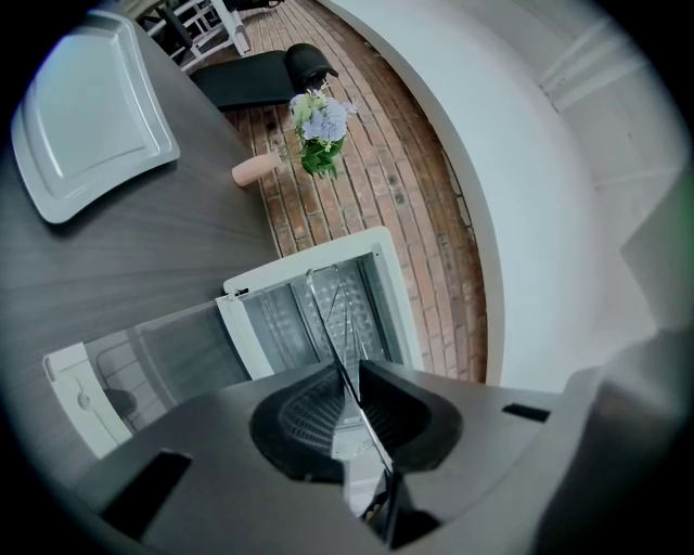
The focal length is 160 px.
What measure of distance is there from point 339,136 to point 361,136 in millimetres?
294

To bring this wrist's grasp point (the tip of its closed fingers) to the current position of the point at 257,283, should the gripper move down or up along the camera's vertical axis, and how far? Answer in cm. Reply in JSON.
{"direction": "up", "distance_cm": 4.8}

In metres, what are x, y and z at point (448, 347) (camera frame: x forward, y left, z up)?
(0.581, -0.410, -0.277)

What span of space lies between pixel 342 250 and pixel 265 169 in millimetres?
341

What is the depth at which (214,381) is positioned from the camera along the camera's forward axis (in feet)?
0.519

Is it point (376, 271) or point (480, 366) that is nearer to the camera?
point (376, 271)

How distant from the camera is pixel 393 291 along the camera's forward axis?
0.212m

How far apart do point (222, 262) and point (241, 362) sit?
0.573ft

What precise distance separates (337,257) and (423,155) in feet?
1.968

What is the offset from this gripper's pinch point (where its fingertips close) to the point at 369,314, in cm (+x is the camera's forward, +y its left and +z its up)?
(36.1, -5.4, -5.0)

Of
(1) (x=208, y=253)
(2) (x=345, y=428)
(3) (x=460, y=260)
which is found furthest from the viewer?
(3) (x=460, y=260)

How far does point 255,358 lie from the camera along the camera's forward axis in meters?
0.213

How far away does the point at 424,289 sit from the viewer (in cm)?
55.2

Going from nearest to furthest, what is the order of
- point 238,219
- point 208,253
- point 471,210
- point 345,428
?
point 208,253 → point 345,428 → point 238,219 → point 471,210

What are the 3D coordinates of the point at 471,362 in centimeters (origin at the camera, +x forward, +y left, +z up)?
(59.3, -55.9, -37.7)

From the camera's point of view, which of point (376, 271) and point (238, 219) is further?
point (238, 219)

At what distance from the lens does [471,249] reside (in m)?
0.537

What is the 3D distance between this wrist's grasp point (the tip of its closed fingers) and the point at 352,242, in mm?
139

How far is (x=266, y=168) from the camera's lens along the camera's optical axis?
340 mm

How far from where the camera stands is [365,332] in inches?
18.77

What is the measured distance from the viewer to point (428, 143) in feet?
1.601

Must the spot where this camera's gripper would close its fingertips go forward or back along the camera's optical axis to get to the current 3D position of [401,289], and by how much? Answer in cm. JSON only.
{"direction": "forward", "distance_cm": 10.0}

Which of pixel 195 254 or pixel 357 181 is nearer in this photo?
pixel 195 254

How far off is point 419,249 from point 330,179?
1.274 ft

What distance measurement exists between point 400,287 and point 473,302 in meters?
0.564

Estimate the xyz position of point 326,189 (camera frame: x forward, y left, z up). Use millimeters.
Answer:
(505, 70, 304)

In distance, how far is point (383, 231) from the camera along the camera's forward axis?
0.662ft
